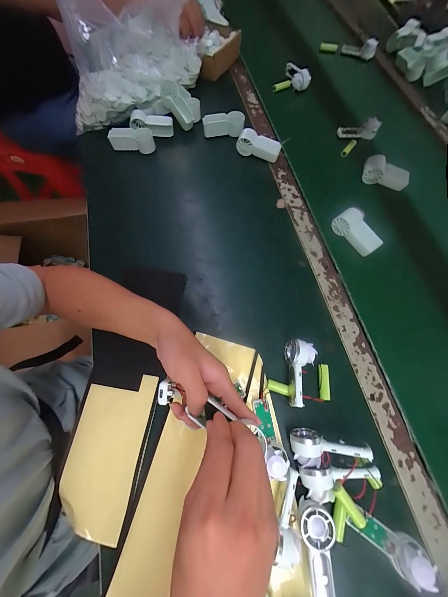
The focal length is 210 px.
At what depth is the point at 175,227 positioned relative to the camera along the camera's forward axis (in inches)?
29.61

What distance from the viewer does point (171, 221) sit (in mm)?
728

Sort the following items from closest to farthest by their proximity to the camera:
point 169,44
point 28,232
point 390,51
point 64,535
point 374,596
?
point 374,596
point 64,535
point 169,44
point 390,51
point 28,232

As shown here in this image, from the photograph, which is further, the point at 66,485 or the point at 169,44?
the point at 169,44

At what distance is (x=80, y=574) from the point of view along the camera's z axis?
1.049ft

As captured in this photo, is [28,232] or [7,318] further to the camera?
[28,232]

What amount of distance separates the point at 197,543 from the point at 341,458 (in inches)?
9.60

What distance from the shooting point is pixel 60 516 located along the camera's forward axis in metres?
0.301

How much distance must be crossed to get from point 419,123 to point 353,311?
1.931ft

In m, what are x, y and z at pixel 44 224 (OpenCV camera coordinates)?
(-0.674, -0.278, 0.800)

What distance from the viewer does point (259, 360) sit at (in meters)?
0.339

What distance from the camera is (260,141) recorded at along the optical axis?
1.525 ft

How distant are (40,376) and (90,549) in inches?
11.10

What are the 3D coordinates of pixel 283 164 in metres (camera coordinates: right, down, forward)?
(0.133, -0.303, 0.480)

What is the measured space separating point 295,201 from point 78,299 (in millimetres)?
436

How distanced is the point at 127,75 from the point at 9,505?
75.2 cm

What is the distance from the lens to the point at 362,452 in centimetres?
25.6

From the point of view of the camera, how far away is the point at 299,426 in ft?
1.005

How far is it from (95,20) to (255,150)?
34.8 centimetres

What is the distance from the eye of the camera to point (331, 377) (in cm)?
32.9

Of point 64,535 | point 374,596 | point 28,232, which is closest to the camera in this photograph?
point 374,596

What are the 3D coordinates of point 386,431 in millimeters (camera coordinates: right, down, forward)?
(238, 196, 312)

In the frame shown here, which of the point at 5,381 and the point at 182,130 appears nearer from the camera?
the point at 5,381
